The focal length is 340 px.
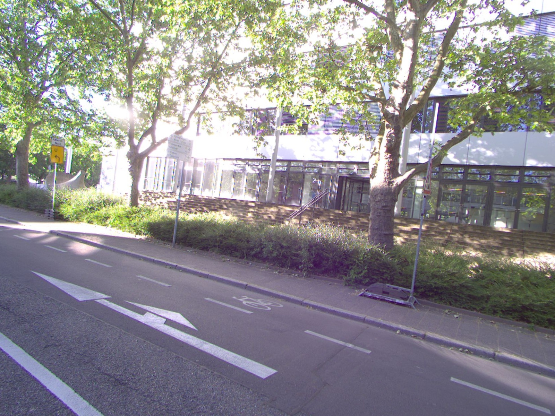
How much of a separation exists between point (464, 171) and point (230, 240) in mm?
19064

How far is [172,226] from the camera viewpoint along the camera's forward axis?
1214 centimetres

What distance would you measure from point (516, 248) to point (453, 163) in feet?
24.0

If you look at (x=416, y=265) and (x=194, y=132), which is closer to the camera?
(x=416, y=265)

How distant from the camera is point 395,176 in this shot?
28.6 feet

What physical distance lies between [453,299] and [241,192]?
2379 centimetres

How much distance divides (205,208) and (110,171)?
20360 mm

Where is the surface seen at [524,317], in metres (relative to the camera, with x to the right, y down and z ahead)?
(4.84, 2.07, 6.67)

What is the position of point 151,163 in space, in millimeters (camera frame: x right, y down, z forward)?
(-12244, -4127, 33375)

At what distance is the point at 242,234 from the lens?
1076cm

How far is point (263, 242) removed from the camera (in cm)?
979

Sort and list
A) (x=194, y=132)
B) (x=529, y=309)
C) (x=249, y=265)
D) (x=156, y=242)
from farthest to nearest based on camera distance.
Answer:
1. (x=194, y=132)
2. (x=156, y=242)
3. (x=249, y=265)
4. (x=529, y=309)

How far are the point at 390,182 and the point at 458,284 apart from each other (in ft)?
9.12

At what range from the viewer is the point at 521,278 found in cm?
724

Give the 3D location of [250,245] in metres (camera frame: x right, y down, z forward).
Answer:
(-0.79, 1.08, 10.04)

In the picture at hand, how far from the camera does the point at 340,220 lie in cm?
1680

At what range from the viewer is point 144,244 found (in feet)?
37.1

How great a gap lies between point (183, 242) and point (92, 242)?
2.77 meters

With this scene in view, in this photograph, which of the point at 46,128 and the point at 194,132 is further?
the point at 194,132

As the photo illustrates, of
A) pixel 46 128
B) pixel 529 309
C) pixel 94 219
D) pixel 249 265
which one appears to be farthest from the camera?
pixel 46 128

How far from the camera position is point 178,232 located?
1181cm

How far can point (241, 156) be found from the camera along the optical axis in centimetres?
2673

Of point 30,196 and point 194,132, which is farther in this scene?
point 194,132
